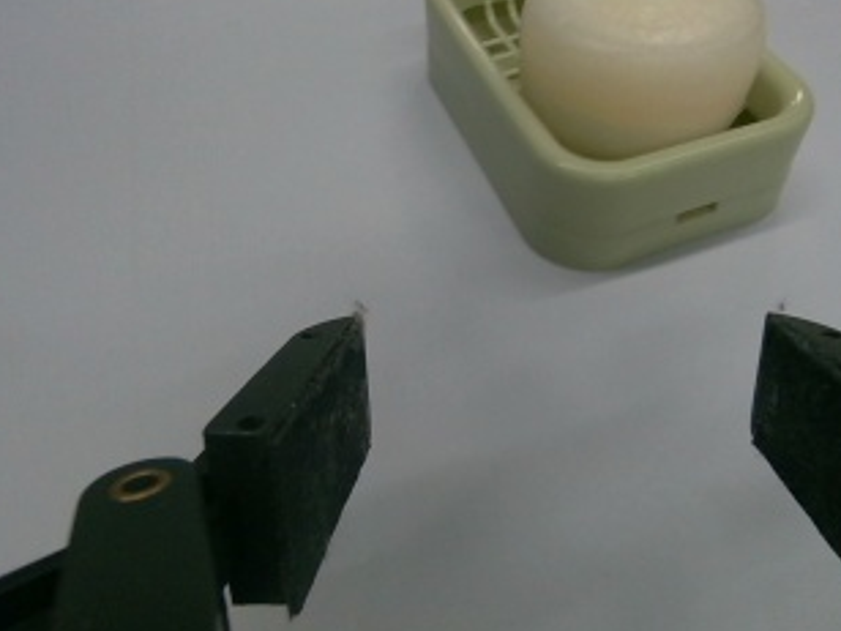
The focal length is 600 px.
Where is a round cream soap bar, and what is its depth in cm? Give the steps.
Pixel: (637, 58)
Endpoints: (522, 75), (754, 75)
Size in pixels = 754 - 522 = 232 px
True size: about 6.1 cm
Distance = focal length * true size / size in pixels = 600 * 6.1 / 232 = 15.8 cm
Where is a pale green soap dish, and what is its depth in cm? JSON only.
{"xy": [602, 211], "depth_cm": 15.3}
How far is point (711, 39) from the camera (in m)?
0.144
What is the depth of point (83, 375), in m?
0.148
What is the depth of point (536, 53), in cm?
15.6
